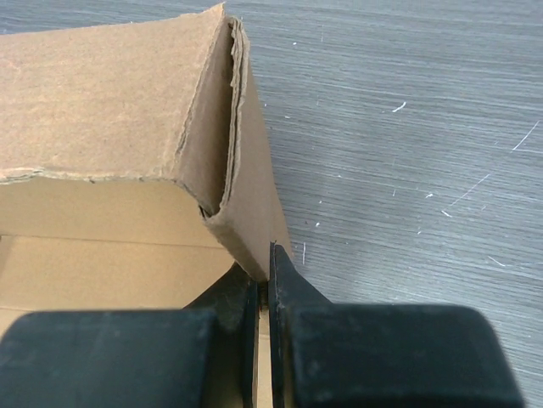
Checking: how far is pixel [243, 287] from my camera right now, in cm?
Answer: 9.3 cm
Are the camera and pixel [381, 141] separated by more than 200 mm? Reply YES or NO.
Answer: YES
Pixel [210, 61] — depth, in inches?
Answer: 3.0 in
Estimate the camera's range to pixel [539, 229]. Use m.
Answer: 0.236 m
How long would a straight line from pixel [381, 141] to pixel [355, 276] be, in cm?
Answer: 10.6 cm
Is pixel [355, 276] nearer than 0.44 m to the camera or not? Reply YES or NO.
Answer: YES
